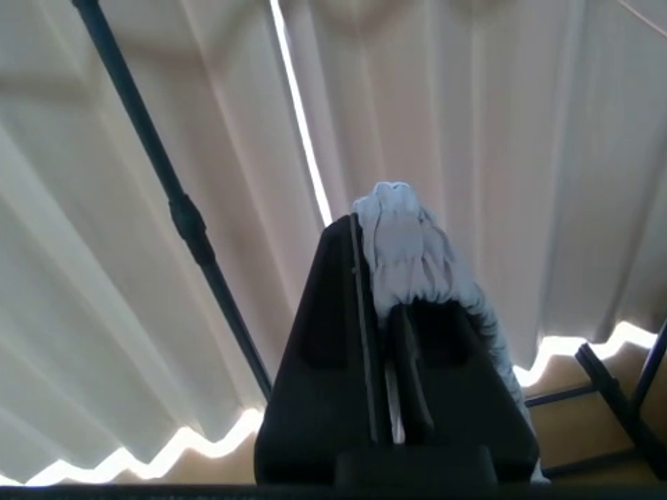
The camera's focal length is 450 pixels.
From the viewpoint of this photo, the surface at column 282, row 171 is 29.0 in away.
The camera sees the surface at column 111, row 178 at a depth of 28.5 in.
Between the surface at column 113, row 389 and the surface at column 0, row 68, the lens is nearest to the surface at column 0, row 68.
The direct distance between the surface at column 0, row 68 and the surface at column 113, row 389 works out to 29.5 in.
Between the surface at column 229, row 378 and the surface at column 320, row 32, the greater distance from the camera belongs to the surface at column 229, row 378.
